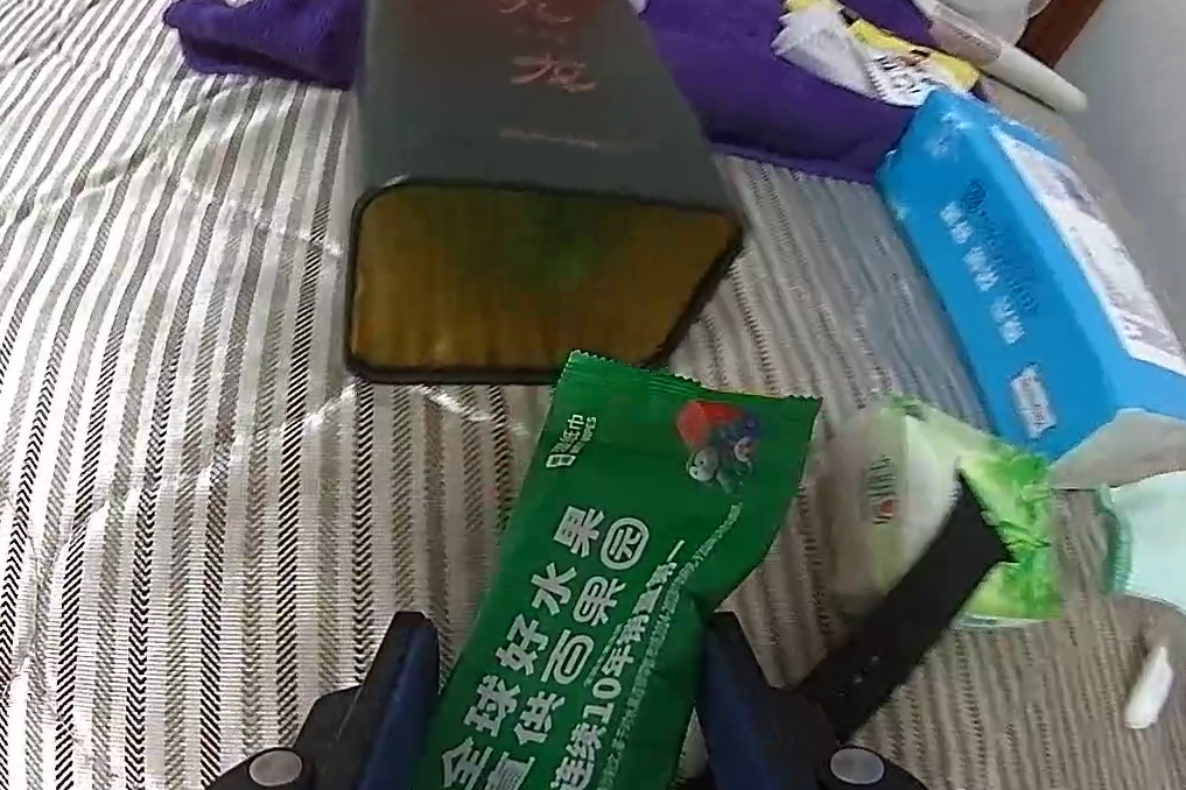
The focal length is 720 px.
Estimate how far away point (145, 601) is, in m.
0.13
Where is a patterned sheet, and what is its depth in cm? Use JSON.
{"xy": [21, 484], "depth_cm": 12.8}
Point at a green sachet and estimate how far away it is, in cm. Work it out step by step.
Location: (655, 494)
Edges: (465, 644), (686, 726)
Size in the image = √((686 - 465)² + (726 - 644)²) = 236 px
Actual size ≈ 3.8 cm
Distance = focal length · actual size / size in the image = 720 · 3.8 / 236 = 11.6 cm
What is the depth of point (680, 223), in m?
0.14
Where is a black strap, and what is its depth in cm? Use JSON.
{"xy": [902, 626], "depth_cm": 15.4}
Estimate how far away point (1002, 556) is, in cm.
17.2
